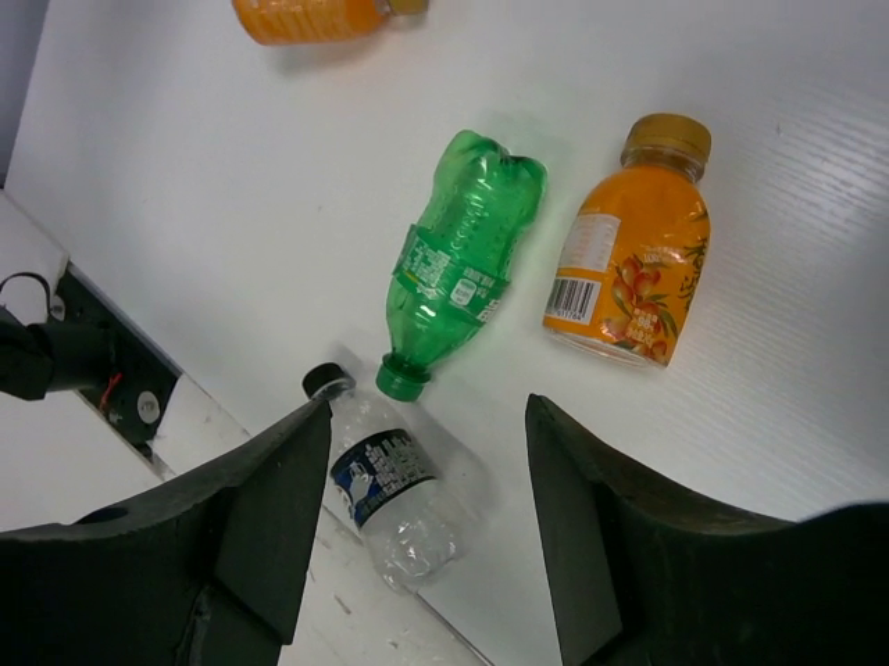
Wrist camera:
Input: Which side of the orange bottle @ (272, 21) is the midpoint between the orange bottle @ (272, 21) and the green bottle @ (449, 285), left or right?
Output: Right.
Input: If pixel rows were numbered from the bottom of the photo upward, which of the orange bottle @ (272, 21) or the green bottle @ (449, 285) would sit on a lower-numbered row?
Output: The green bottle.
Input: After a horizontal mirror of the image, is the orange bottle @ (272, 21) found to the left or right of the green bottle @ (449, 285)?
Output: Right.
